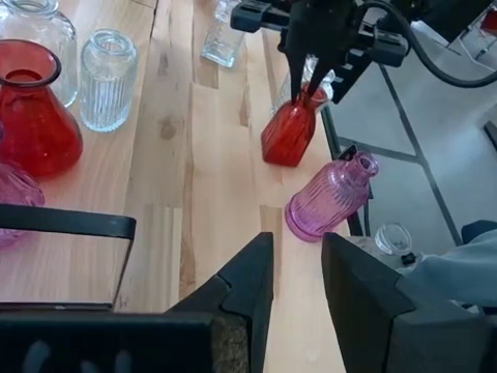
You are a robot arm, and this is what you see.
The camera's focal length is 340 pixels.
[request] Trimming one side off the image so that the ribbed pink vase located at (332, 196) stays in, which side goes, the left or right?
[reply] Left
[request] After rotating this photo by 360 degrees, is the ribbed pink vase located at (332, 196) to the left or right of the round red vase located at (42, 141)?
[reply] Right
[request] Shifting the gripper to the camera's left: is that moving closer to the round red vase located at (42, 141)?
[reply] Yes
